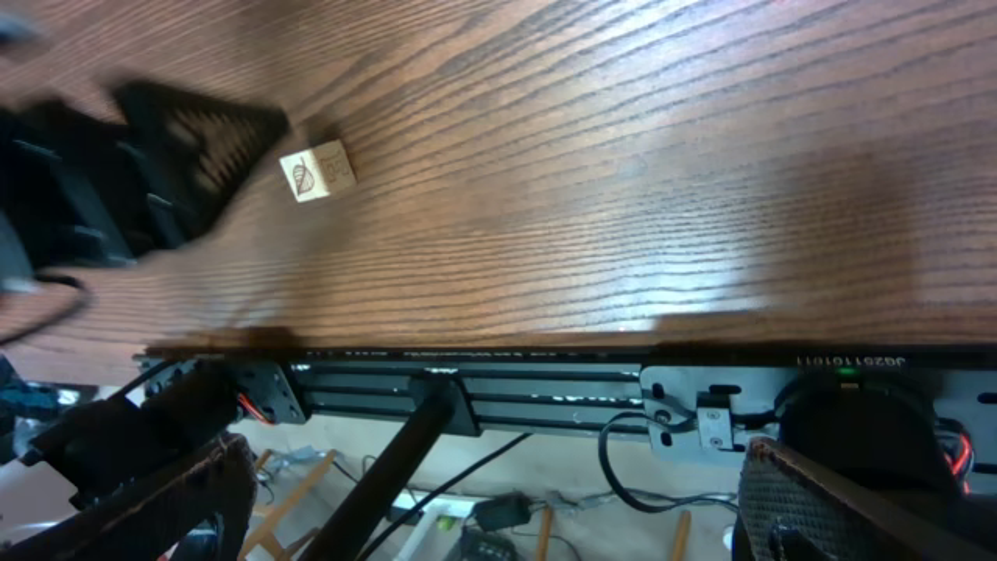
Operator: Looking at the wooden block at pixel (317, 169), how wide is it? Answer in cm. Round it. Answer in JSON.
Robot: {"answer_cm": 4}
